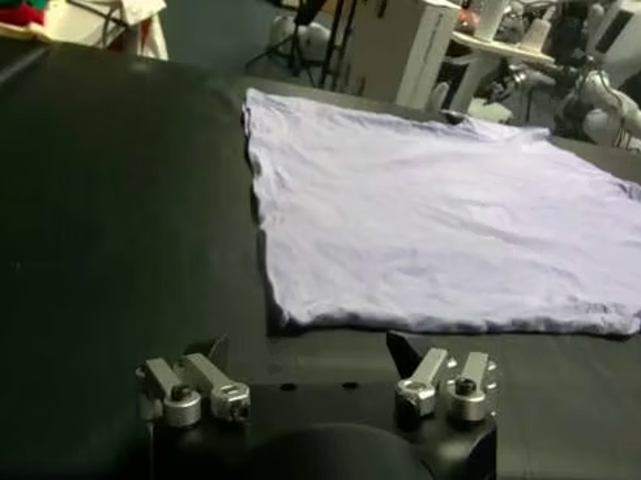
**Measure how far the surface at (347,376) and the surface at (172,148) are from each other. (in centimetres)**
29.4 centimetres

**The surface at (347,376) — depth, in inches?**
10.3 inches

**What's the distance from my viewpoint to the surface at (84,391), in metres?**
0.211 metres

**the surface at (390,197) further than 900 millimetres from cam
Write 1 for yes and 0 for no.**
0

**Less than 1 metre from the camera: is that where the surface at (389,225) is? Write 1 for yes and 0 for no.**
1

